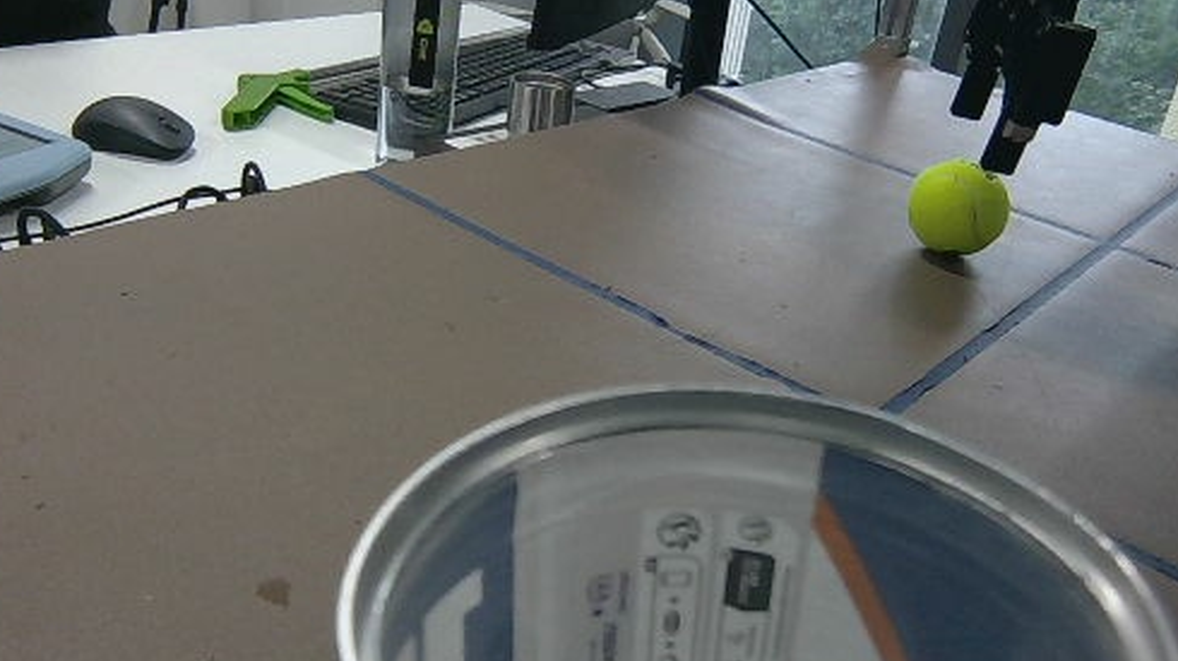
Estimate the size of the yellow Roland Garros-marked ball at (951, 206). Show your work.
Real span: about 6.4 cm
Edge pixels: (909, 206), (1008, 206)
Apparent span = 1008 - 909 = 99 px
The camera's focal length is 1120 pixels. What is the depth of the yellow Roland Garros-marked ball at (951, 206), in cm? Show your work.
Depth = focal length * real span / apparent span = 1120 * 6.4 / 99 = 72.4 cm
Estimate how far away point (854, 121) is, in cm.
106.2
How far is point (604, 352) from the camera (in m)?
0.588
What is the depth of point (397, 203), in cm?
72.7
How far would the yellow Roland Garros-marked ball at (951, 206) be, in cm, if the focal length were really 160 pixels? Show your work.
Depth = focal length * real span / apparent span = 160 * 6.4 / 99 = 10.3 cm
